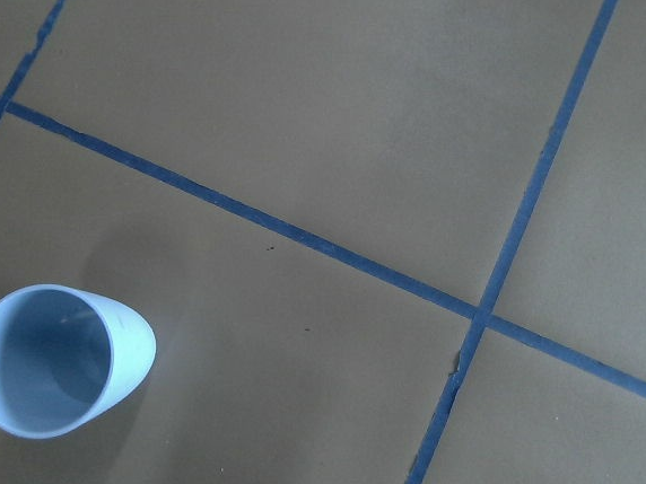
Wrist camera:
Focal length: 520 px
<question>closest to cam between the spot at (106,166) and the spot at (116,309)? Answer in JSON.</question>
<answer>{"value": "spot at (116,309)"}</answer>
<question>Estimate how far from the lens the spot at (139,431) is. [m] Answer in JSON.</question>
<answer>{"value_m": 0.37}</answer>
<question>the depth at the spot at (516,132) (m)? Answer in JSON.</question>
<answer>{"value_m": 0.40}</answer>
